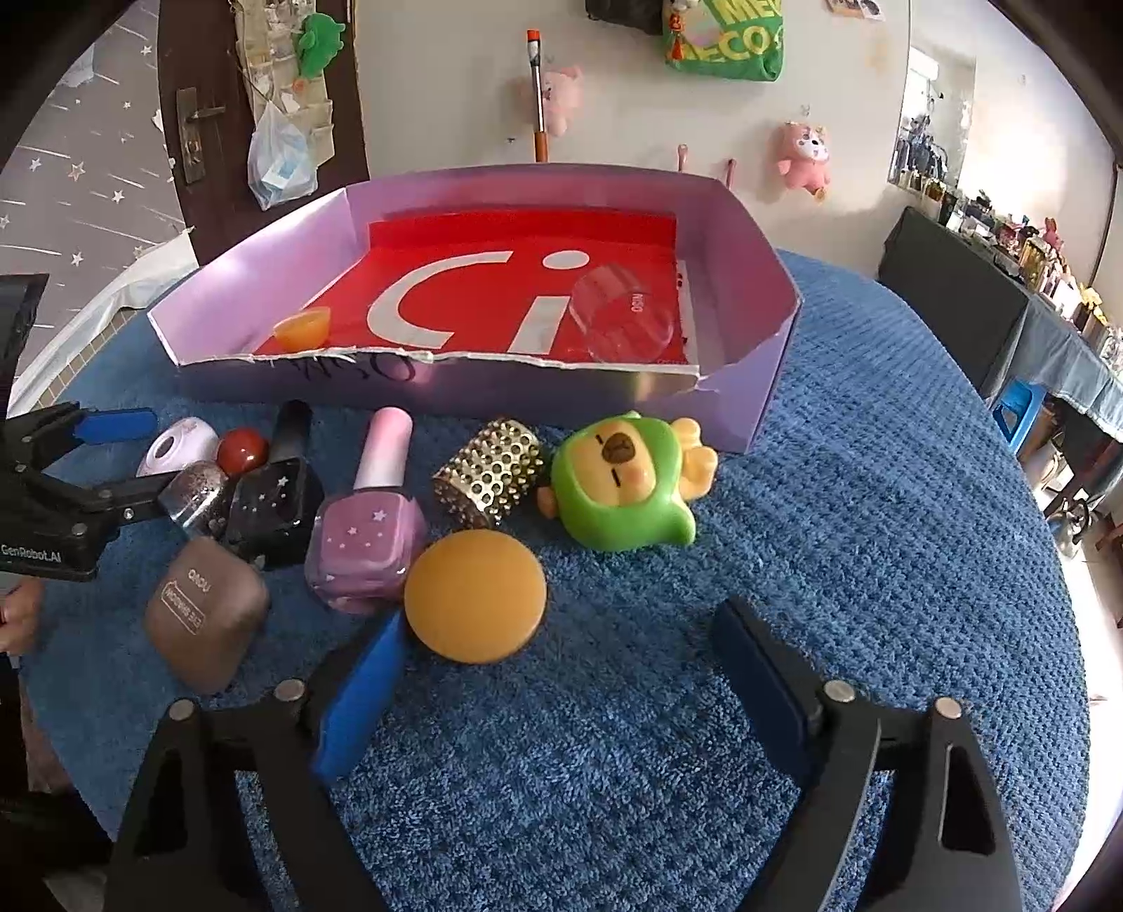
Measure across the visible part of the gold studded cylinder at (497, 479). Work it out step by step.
True span ≈ 2.5 cm
Endpoints: (464, 445), (519, 502)
Span in pixels = sqrt((519 - 464)^2 + (502 - 445)^2) = 79 px
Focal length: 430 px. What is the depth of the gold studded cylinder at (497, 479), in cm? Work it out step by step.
Depth = focal length * true span / span in pixels = 430 * 2.5 / 79 = 13.6 cm
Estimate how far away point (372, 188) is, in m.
0.28
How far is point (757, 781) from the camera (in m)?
0.09
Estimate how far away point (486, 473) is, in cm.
12.5
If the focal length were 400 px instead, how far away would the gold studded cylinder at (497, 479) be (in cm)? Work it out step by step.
Depth = focal length * true span / span in pixels = 400 * 2.5 / 79 = 12.7 cm
